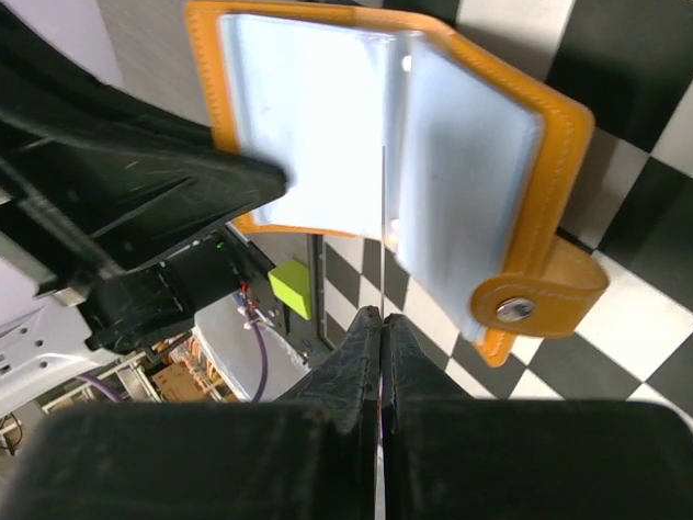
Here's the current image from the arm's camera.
Guess how far the spot at pixel <228, 142> is from the lens. Roughly is fine. Spell it out.
Answer: two hundred millimetres
Which lies at the greater depth: the spot at pixel <581, 263> or the spot at pixel <14, 155>?
Answer: the spot at pixel <14, 155>
How much is the distance from the spot at pixel <222, 60> to the spot at pixel <360, 89>? Roughly is fine. Spell it out.
Answer: fifty-one millimetres
Tell me which of the spot at pixel <254, 207> and the spot at pixel <354, 130> sits nearer to the lens.
Answer: the spot at pixel <354, 130>
What's the camera's distance to the spot at pixel <222, 60>? Roughly is fine. Spell it out.
Answer: one hundred seventy-five millimetres
I'd like the distance from the camera to the spot at pixel <360, 89>. Roughly is fine. Spell it out.
Answer: one hundred seventy-one millimetres
dist the spot at pixel <354, 130> to the spot at pixel <228, 142>? Roughly is fine. Spell it out.
Answer: fifty-four millimetres
Report the point-to-point distance between the spot at pixel <581, 263> and the spot at pixel <254, 207>. Roughly is fine. Spell it out.
Answer: one hundred thirty-eight millimetres
